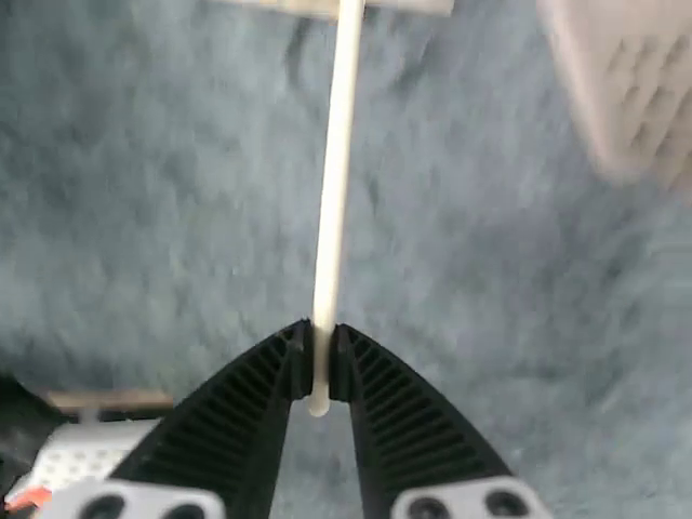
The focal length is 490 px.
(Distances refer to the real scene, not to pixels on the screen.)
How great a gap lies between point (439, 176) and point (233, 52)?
0.100 meters

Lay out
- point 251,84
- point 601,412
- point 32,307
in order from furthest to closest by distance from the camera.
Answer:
point 601,412
point 32,307
point 251,84

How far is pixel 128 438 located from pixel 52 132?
143 millimetres

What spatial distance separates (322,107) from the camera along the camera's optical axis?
20.5 cm

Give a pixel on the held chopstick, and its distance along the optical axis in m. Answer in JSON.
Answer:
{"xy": [336, 174], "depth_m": 0.124}

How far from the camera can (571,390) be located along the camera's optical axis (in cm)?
25.7

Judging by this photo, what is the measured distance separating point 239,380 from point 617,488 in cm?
26.9

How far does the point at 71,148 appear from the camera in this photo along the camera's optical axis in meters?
0.203

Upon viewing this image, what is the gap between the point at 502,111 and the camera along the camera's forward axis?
21.0cm

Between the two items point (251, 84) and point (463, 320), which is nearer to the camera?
point (251, 84)

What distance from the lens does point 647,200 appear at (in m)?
0.226

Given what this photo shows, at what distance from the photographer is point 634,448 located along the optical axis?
0.887ft

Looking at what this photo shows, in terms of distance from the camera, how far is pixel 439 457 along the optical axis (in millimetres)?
86

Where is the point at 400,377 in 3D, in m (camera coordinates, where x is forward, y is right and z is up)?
(0.108, 0.010, -0.026)

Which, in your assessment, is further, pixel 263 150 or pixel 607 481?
pixel 607 481

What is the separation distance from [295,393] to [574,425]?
20.6 centimetres

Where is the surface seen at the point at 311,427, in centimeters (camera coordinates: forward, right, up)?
(25.6, -2.4, -8.8)

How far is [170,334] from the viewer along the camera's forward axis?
233 mm
